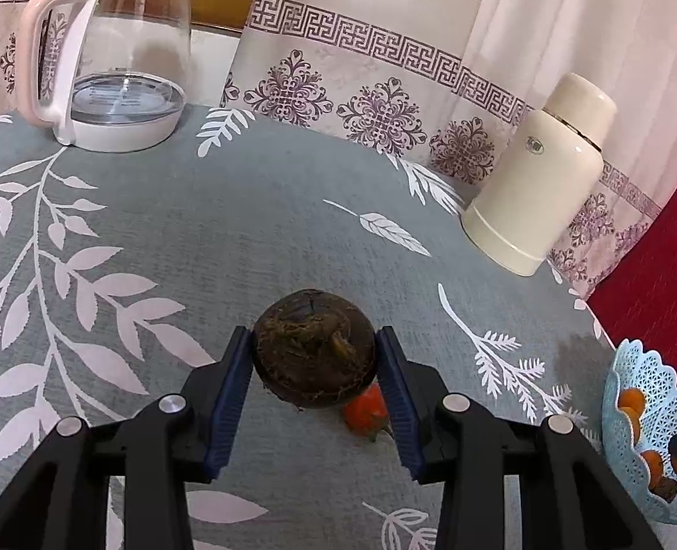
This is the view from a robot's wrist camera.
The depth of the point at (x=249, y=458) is 15 cm.
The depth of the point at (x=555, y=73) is 50 cm.
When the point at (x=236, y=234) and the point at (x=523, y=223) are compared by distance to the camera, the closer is the point at (x=236, y=234).
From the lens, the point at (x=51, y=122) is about 22 cm away.
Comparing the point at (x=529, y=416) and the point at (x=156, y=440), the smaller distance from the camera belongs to the point at (x=156, y=440).
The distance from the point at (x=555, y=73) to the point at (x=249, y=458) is 73 cm.
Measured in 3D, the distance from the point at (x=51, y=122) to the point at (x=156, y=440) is 32 cm.
